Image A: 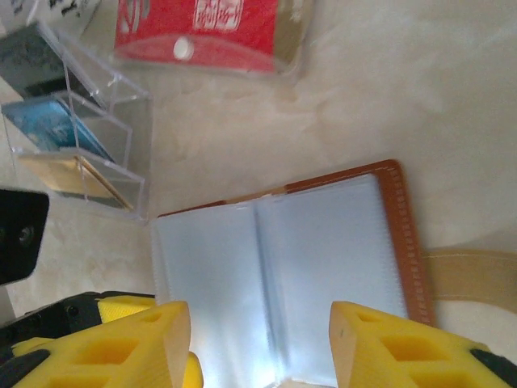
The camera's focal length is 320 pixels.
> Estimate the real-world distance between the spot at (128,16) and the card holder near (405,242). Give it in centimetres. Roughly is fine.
24 centimeters.
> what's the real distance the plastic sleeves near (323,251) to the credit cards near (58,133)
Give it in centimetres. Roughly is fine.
20 centimeters.
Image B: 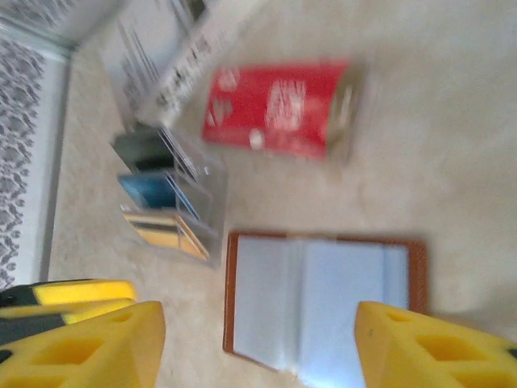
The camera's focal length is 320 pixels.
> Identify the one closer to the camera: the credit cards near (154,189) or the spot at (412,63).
The spot at (412,63).
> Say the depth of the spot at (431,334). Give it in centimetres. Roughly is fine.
7 centimeters.
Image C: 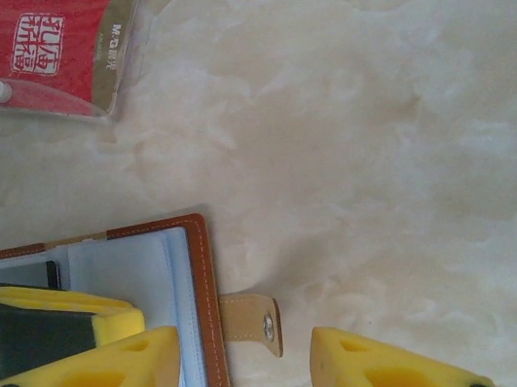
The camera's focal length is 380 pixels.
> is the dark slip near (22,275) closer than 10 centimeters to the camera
No.
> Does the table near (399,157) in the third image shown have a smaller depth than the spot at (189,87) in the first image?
Yes.
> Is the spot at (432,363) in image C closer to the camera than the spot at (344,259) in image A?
Yes.
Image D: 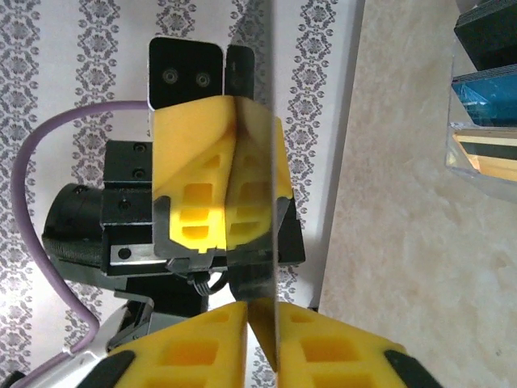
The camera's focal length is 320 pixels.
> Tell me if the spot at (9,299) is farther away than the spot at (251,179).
Yes.
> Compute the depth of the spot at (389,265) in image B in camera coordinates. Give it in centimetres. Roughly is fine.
20 centimeters.
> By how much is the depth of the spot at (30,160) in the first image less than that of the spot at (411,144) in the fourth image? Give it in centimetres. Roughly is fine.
14 centimeters.
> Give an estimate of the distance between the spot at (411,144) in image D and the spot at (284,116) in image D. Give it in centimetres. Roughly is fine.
30 centimeters.
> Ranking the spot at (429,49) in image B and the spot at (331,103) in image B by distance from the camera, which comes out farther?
The spot at (331,103) in image B.
